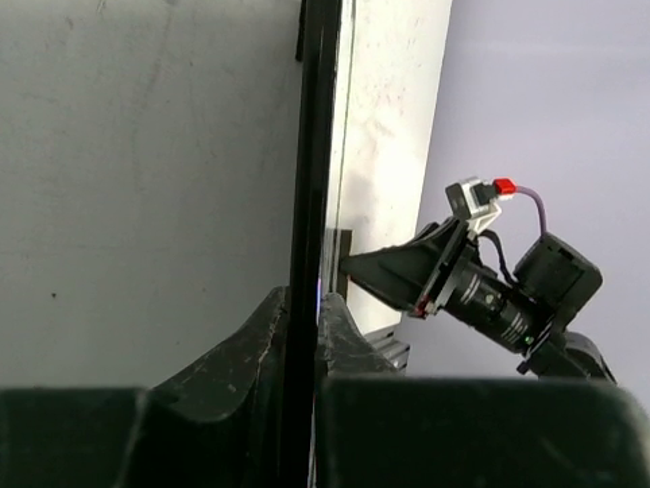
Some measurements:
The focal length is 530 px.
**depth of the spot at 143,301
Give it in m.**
0.290m

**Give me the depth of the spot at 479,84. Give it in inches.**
33.5in

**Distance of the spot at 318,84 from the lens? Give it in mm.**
93mm

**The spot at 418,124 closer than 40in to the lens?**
Yes

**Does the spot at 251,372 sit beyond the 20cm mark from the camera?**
No

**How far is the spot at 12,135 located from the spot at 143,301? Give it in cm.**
11.5cm

